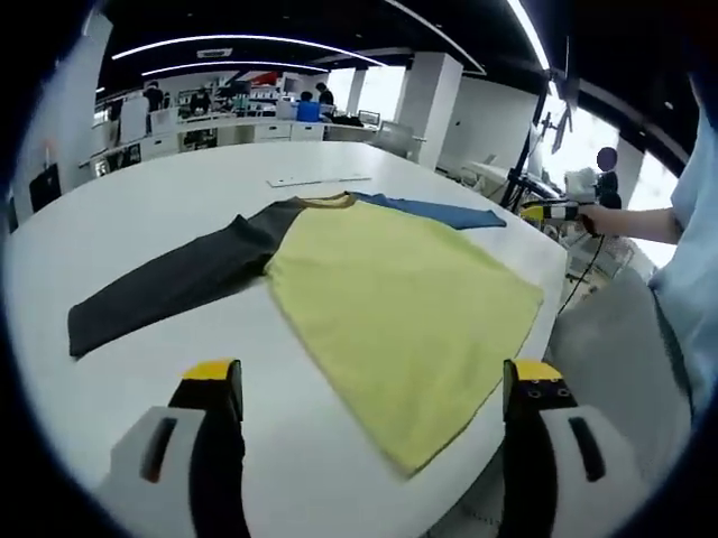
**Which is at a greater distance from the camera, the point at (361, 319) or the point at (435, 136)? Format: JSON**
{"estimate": "point at (435, 136)"}

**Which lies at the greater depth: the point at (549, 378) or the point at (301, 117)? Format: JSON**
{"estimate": "point at (301, 117)"}

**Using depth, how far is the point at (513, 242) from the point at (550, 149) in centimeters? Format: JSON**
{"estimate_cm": 153.1}

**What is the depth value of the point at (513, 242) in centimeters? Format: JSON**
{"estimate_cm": 51.4}

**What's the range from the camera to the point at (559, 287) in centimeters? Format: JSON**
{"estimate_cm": 38.8}

